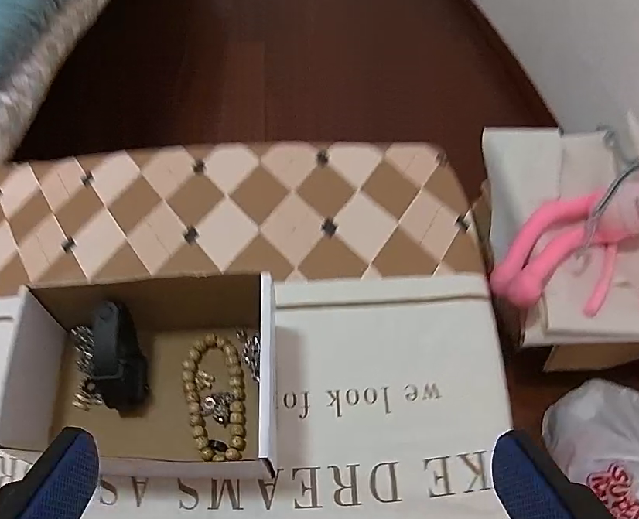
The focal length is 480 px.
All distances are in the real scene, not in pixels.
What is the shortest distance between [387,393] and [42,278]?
31.4 cm

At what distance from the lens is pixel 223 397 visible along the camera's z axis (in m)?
0.320

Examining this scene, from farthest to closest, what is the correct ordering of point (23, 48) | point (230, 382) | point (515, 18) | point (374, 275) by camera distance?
1. point (515, 18)
2. point (23, 48)
3. point (374, 275)
4. point (230, 382)

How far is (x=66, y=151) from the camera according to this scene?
112.3 cm

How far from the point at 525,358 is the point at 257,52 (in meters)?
1.138

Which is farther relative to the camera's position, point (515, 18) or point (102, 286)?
point (515, 18)

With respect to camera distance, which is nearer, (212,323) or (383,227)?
(212,323)

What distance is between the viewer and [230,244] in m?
0.401

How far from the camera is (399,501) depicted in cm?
28.4

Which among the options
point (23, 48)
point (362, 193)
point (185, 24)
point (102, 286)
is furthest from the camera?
point (185, 24)

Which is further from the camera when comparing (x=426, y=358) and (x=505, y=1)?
(x=505, y=1)

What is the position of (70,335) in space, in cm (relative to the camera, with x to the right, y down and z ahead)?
(-20.2, 5.9, 34.6)

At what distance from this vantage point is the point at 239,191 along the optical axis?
1.426ft

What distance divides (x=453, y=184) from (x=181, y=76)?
3.643ft

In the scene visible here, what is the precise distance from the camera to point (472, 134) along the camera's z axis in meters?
1.164

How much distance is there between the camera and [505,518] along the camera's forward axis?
0.274 metres

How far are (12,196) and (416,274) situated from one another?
0.422 metres

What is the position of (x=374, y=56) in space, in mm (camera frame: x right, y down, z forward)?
(173, -619, 1358)

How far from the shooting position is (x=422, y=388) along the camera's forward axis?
0.330 m

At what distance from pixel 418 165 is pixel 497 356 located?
0.203 m

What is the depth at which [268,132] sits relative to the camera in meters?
1.146

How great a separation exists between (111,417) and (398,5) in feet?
5.626

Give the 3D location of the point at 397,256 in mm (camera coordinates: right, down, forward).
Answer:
(65, -3, 395)
